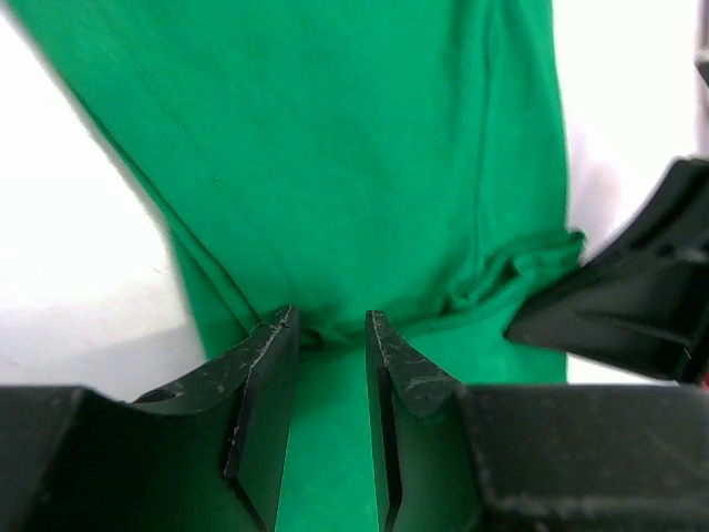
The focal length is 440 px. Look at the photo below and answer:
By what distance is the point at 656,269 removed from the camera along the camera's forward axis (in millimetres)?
194

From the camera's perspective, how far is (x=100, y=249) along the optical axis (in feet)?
0.390

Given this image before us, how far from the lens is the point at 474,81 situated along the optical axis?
7.06 inches

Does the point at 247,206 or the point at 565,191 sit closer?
the point at 247,206

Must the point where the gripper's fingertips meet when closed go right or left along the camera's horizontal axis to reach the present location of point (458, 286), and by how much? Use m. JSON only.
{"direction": "right", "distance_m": 0.055}

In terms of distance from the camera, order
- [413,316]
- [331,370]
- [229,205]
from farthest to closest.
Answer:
[413,316], [331,370], [229,205]

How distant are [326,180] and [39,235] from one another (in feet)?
0.284

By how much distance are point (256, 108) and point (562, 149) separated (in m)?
0.154

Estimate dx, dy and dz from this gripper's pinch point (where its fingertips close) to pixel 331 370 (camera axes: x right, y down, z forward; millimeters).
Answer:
(0, 21, 13)

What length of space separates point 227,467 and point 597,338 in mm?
208

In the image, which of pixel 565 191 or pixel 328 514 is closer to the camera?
pixel 328 514

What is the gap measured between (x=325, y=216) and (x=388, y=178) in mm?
31

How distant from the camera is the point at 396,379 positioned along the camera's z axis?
8.5cm

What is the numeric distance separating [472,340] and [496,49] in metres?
0.129

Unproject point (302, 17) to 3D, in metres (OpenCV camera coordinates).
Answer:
(-0.014, -0.082, 0.139)

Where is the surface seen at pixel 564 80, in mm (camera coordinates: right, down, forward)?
(124, -107, 244)

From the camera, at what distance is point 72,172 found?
0.369ft

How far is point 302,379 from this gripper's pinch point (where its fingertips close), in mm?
27

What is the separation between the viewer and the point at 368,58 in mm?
155

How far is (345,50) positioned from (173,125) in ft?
0.214

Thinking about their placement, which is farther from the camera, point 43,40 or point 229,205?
point 229,205

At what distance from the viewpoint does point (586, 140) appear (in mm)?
268

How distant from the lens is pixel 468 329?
0.198 m

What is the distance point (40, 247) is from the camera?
0.111m

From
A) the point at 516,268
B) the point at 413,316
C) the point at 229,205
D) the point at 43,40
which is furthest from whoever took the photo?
the point at 516,268

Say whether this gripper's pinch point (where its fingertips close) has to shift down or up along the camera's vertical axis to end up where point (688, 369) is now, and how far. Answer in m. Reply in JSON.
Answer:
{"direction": "down", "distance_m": 0.030}

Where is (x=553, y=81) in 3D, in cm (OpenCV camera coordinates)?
(9.8, -9.0, 20.4)
